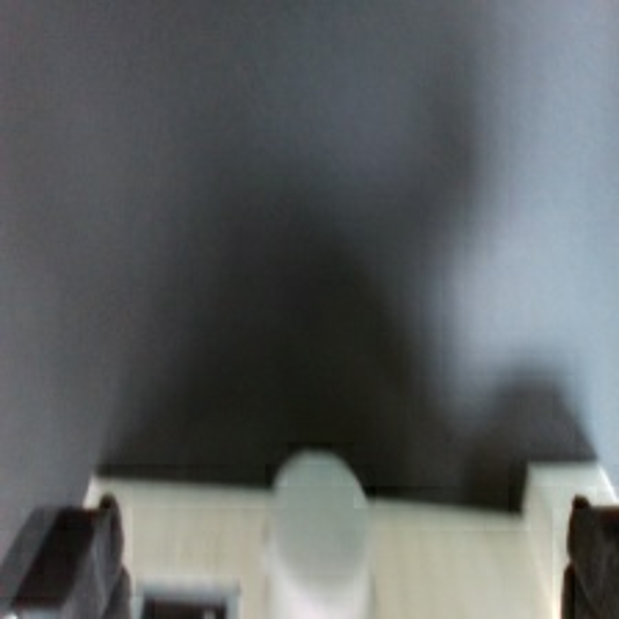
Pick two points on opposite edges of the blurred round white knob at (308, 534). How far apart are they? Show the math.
Actual span ≈ 1.9 cm
Edge pixels: (269, 534), (368, 534)
Span in the image = 368 - 269 = 99 px
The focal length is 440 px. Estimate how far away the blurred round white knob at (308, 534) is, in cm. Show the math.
Distance from the camera = focal length · actual span / span in the image = 440 · 1.9 / 99 = 8.4 cm
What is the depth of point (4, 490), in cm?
12.2
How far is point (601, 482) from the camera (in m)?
0.119
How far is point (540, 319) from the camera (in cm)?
10.9
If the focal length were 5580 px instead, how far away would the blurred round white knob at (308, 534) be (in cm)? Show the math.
Distance from the camera = focal length · actual span / span in the image = 5580 · 1.9 / 99 = 107.1 cm
